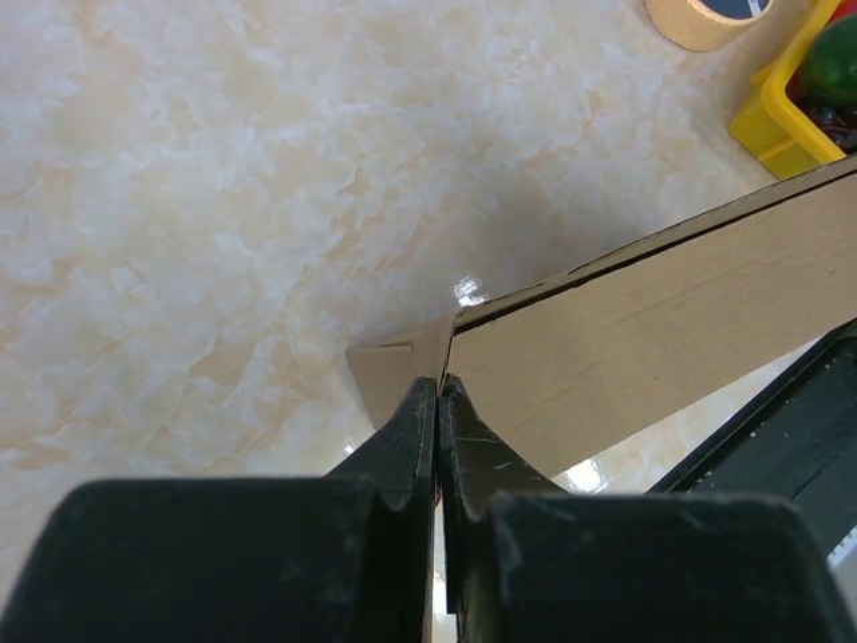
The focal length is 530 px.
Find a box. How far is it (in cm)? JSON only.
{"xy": [572, 362], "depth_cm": 19.0}
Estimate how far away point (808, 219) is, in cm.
22.5
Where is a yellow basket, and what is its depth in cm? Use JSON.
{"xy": [769, 126], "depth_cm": 42.2}
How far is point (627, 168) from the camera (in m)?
0.426
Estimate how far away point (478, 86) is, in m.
0.402
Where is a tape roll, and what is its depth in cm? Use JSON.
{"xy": [700, 26], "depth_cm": 43.1}
